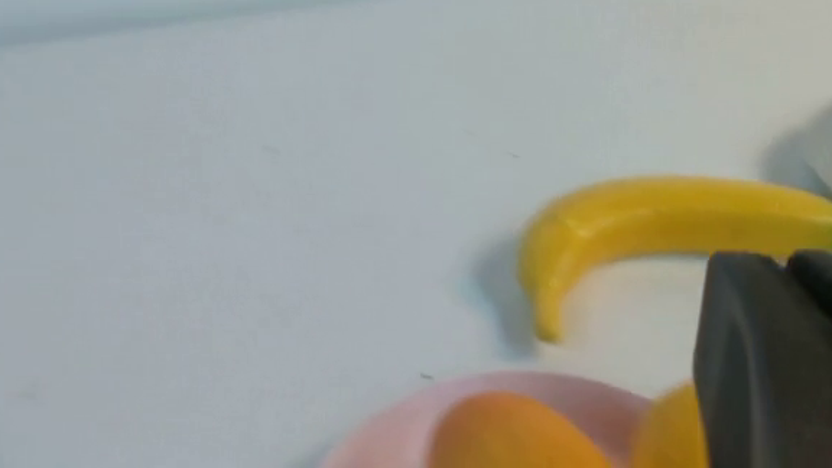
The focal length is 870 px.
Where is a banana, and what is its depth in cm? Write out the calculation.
Position in the image: (637, 215)
Endpoints: (520, 281), (799, 190)
Size in pixels = √((799 - 520)² + (281 - 190)²) = 293 px
Physical size ≈ 15.9 cm
Distance from the camera = focal length × physical size / size in pixels = 870 × 15.9 / 293 = 47.2 cm
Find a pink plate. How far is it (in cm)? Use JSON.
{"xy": [393, 439], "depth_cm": 34.8}
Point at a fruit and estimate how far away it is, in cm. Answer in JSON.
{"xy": [499, 428], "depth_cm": 28.8}
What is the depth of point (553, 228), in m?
0.436
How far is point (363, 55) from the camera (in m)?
0.687
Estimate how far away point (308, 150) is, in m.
0.567
